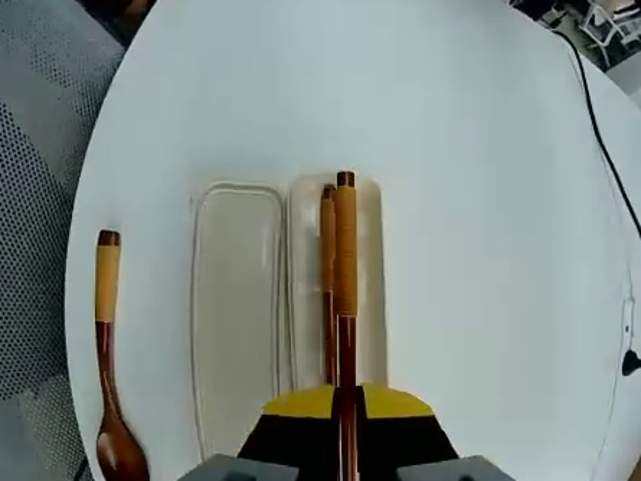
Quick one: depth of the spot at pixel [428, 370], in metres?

0.184

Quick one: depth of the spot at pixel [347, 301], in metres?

0.121

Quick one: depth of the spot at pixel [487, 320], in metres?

0.198

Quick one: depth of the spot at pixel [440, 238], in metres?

0.201

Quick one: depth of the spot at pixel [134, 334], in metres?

0.156

